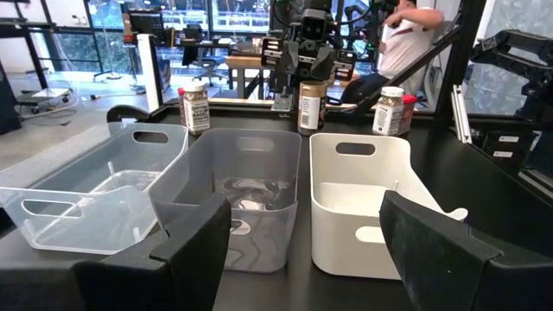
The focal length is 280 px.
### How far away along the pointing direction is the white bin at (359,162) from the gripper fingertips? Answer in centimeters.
That'd be 31.5 centimeters.

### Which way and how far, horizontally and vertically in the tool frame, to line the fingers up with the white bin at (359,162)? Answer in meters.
You'd move 0.116 meters right and 0.099 meters down.

